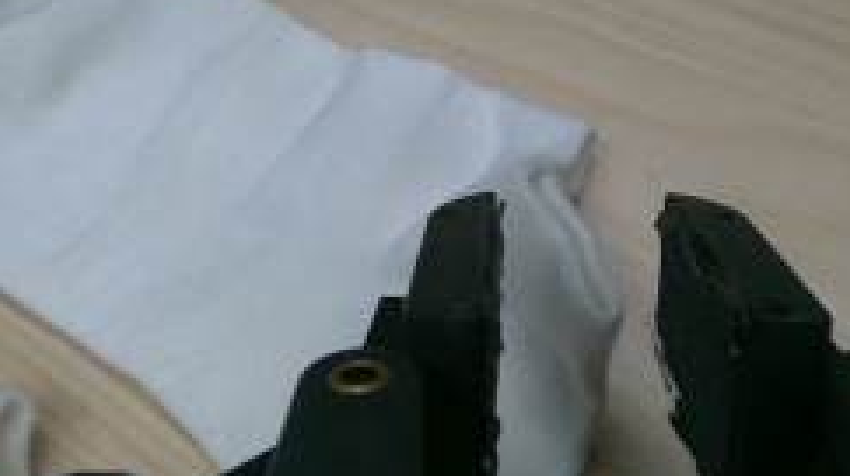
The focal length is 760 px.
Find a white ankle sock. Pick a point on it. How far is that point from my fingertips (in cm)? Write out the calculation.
Where the fingertips would meet: pixel (573, 253), depth ≈ 11.2 cm
White ankle sock: pixel (183, 166), depth ≈ 15.1 cm
Forward = object depth - fingertip depth = 15.1 - 11.2 = 3.9 cm
Right of the fingertips ≈ -7.4 cm
Down from the fingertips ≈ -1.5 cm
Straight-line distance = √(forward² + right² + down²) = √(3.9² + (-7.4)² + (-1.5)²) = 8.5 cm
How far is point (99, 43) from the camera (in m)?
0.17
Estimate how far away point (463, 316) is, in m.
0.07
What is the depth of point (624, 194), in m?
0.15
